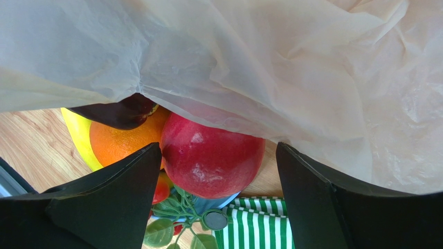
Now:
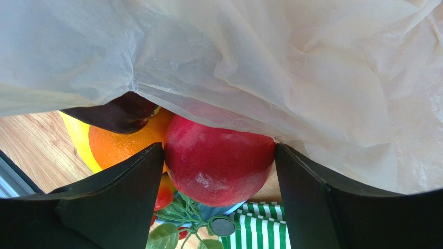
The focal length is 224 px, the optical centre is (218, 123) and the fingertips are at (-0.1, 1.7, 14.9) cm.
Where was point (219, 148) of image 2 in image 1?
[212, 142]
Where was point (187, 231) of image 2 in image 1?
[181, 225]
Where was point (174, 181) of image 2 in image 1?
[171, 174]
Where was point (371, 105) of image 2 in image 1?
[349, 104]
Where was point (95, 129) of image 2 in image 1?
[95, 126]
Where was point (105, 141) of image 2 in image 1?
[105, 138]
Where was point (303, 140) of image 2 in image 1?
[287, 135]
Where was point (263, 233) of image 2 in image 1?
[254, 226]
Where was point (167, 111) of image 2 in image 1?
[166, 110]
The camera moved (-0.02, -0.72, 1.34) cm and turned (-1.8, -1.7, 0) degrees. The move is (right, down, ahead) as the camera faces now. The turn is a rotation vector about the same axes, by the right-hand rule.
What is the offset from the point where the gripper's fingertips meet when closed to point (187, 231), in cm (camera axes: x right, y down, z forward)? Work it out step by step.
Same point in image 1: (181, 225)
Lens distortion: small
Without the rotation = (181, 225) rotated by (1.8, 1.7, 0) degrees = (188, 216)
Shift in y = 216 − 231 = -15 px
Pixels from centre = 216 − 123 = 93 px
Depth = (focal length × move down − pixels from centre × move ahead) ÷ shift = (224 × (-0.72) − 93 × 1.34) ÷ (-15) = (-161.28 − 124.62) ÷ (-15) = -285.9 ÷ (-15) = 19.1 cm
Right of the camera = (x − centre x) × depth ÷ focal length = (187 − 218) × 19.1 ÷ 224 = -2.6 cm
Down from the camera = (y − centre y) × depth ÷ focal length = (231 − 123) × 19.1 ÷ 224 = 9.2 cm
Offset = (right, down, depth) − fingertips = (-2.6, 9.2, 19.1) − (-0.1, 1.7, 14.9) = (-2.5, 7.5, 4.2) cm
If I closed now, would that point be between the fingertips? no
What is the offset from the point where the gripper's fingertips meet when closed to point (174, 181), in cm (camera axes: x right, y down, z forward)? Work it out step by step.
Same point in image 1: (171, 174)
Lens distortion: small
Without the rotation = (171, 174) rotated by (1.8, 1.7, 0) degrees = (178, 166)
Shift in y = 166 − 181 = -15 px
Pixels from centre = 166 − 123 = 43 px
Depth = (focal length × move down − pixels from centre × move ahead) ÷ shift = (224 × (-0.72) − 43 × 1.34) ÷ (-15) = (-161.28 − 57.62) ÷ (-15) = -218.9 ÷ (-15) = 14.6 cm
Right of the camera = (x − centre x) × depth ÷ focal length = (174 − 218) × 14.6 ÷ 224 = -2.9 cm
Down from the camera = (y − centre y) × depth ÷ focal length = (181 − 123) × 14.6 ÷ 224 = 3.8 cm
Offset = (right, down, depth) − fingertips = (-2.9, 3.8, 14.6) − (-0.1, 1.7, 14.9) = (-2.8, 2.1, -0.3) cm
If I closed now, would that point be between the fingertips? maybe
